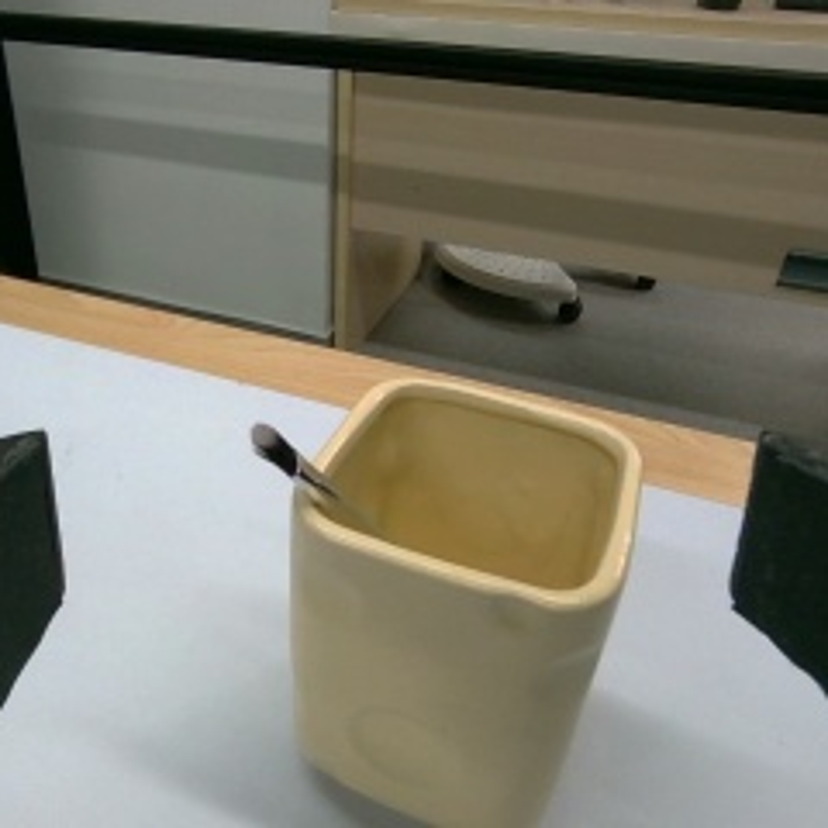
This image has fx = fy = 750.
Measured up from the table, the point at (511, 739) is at 0.060 m.
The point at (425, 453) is 0.084 m above the table.
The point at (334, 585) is 0.094 m above the table.
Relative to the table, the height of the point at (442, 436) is 0.092 m.
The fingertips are 0.163 m off the table.
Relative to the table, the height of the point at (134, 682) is 0.000 m.
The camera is 0.229 m above the table.
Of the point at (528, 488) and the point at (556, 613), the point at (528, 488) is lower.
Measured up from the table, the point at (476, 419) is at 0.101 m.
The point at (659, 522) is 0.000 m above the table.
